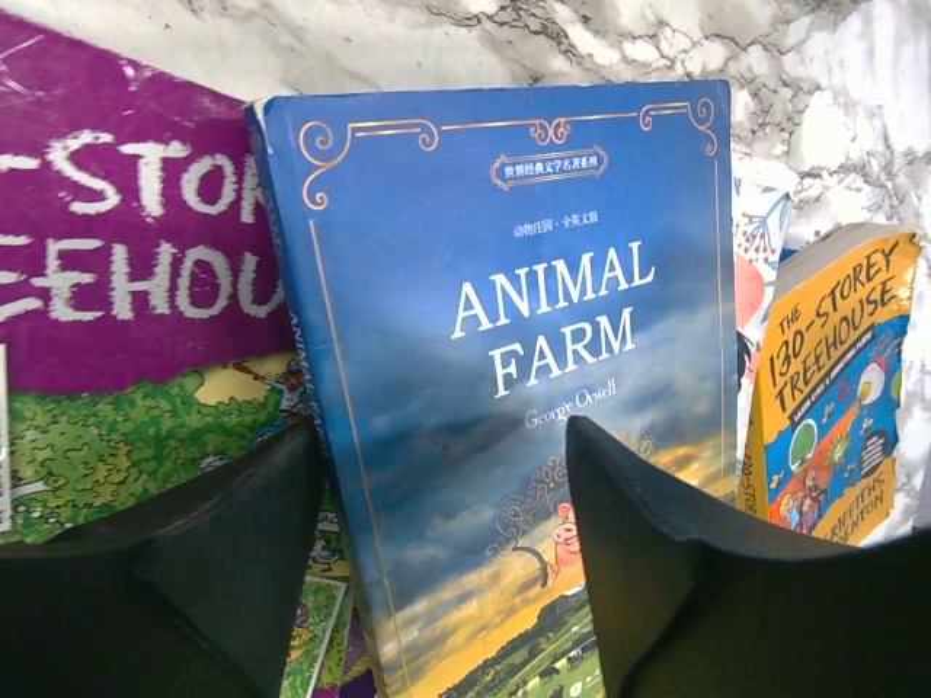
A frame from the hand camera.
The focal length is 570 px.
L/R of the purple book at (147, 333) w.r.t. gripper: left
